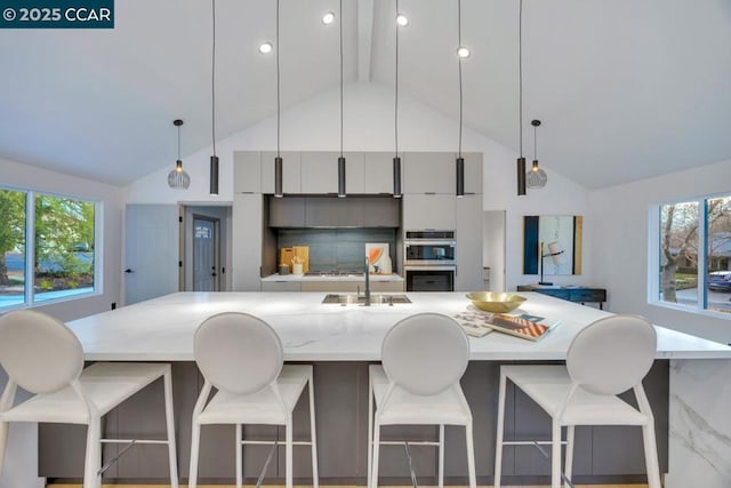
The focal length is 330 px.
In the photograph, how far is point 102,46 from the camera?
8.04 feet

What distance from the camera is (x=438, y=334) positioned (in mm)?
1181

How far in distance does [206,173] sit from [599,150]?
4.62m

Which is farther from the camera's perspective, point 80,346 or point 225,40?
point 225,40

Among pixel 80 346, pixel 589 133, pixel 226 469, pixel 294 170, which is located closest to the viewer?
pixel 80 346

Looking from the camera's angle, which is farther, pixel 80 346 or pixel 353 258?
pixel 353 258

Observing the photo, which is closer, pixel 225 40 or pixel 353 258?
pixel 225 40

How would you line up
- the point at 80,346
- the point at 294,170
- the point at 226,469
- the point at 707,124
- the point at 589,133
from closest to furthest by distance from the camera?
the point at 80,346 → the point at 226,469 → the point at 707,124 → the point at 589,133 → the point at 294,170

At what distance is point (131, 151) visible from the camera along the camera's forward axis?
12.3 ft

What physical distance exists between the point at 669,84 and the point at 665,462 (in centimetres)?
249

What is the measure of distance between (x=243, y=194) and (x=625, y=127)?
400 centimetres

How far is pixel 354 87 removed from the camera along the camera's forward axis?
174 inches

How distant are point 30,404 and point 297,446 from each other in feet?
3.62

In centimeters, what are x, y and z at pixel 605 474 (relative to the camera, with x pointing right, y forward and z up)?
(122, 169, -117)

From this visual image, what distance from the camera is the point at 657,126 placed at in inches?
112

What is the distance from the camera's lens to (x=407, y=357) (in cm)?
119

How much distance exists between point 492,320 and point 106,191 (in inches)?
185

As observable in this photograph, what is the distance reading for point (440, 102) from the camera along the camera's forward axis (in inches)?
163

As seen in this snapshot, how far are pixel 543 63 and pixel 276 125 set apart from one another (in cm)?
310

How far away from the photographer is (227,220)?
576 centimetres

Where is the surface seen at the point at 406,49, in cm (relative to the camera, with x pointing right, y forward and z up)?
(42, 350, 203)

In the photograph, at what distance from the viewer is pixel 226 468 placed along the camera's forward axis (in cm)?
167

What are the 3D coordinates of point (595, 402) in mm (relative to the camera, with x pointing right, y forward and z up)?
(911, 1325, -628)
